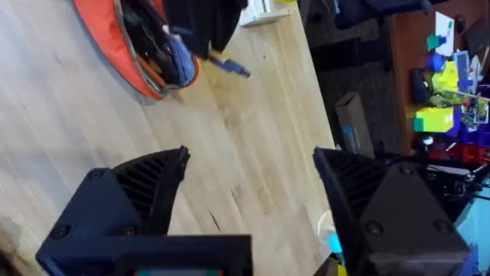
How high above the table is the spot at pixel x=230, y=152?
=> 0 millimeters.
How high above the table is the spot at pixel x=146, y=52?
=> 31 millimeters.
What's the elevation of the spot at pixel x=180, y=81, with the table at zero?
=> 41 millimeters.
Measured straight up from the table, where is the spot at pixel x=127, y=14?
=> 42 millimeters.
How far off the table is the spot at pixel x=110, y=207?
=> 374 millimeters.
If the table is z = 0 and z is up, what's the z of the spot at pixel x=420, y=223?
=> 444 millimeters.
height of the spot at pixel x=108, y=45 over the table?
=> 68 millimeters.
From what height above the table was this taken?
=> 478 millimeters.
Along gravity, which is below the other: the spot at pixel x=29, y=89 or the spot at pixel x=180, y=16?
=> The spot at pixel x=29, y=89.
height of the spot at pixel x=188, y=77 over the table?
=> 58 millimeters.
